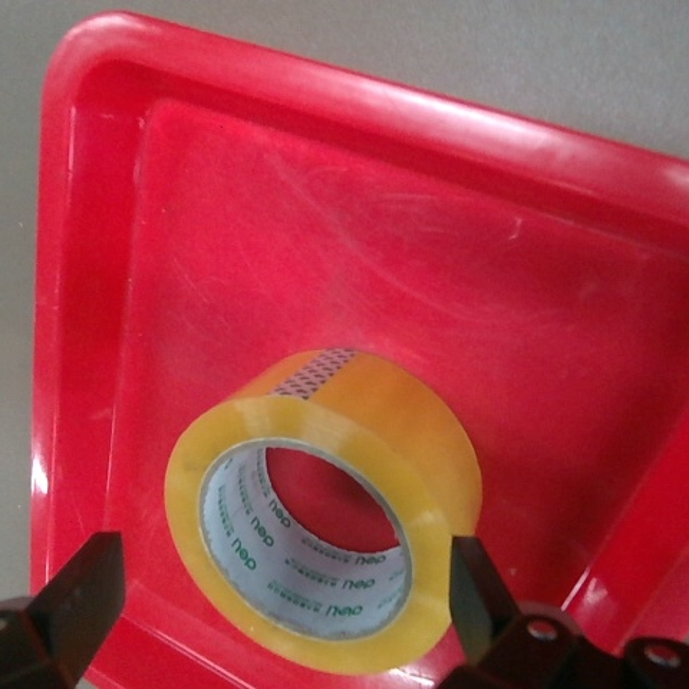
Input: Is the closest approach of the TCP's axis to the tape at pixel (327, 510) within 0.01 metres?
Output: no
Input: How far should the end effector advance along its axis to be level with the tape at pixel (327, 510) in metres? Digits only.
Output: 0.080
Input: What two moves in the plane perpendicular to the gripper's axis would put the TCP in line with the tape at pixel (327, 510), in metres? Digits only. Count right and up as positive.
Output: [0.011, -0.022]
